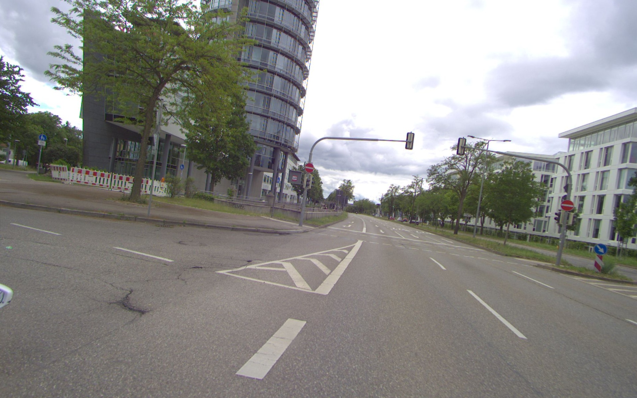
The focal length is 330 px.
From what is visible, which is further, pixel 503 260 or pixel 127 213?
pixel 503 260

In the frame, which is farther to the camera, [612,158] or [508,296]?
[612,158]

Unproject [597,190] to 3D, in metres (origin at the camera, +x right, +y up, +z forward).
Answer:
(41.98, 2.54, 49.48)

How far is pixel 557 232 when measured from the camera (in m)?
57.7

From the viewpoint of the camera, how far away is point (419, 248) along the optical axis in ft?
58.1

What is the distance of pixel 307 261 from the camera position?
8.54m

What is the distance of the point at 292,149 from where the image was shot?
60288mm

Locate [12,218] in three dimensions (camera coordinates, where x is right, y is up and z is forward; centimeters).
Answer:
(-779, -25, 829)

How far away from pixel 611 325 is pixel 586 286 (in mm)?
6731

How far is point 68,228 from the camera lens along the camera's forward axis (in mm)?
8176

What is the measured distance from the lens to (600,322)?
20.3 feet

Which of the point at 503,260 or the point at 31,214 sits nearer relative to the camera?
the point at 31,214

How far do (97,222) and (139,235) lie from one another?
2.33 metres

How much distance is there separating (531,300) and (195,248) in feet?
25.9

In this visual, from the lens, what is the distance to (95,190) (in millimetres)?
18547

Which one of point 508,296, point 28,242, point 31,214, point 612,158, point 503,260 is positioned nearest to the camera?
point 28,242

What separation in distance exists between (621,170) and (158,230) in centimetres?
5995

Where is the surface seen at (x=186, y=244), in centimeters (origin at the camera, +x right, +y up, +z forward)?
(-347, -92, 855)

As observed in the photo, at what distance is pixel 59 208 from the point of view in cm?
1059

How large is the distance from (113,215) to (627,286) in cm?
1952

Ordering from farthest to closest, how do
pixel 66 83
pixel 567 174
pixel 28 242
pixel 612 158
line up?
pixel 567 174 → pixel 612 158 → pixel 66 83 → pixel 28 242

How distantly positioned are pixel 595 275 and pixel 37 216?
20989mm

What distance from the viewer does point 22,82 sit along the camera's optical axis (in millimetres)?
35124
